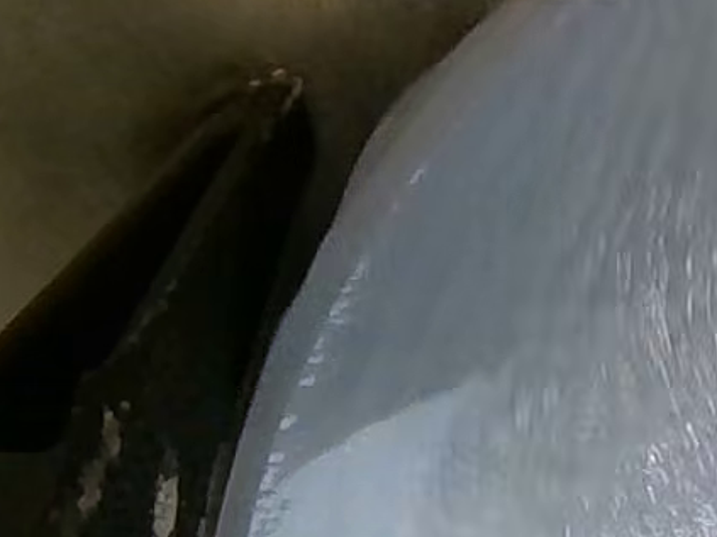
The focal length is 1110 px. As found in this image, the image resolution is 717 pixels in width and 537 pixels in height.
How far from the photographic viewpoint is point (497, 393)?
0.419ft

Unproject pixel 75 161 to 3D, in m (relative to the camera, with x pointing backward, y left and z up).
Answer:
(-0.126, 0.029, 0.011)

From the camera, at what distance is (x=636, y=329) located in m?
0.129

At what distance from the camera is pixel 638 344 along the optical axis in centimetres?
13.0

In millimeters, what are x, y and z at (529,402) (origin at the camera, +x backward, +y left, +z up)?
(-129, -20, -16)

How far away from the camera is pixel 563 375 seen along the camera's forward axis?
0.423 feet

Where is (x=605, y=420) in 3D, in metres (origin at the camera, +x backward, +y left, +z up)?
(-0.133, -0.030, -0.019)

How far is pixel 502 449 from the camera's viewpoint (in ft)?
0.429

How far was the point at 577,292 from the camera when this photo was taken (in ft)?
0.407

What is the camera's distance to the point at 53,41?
0.121 metres

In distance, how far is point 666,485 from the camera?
0.139m

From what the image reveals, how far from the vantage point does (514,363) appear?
4.98 inches
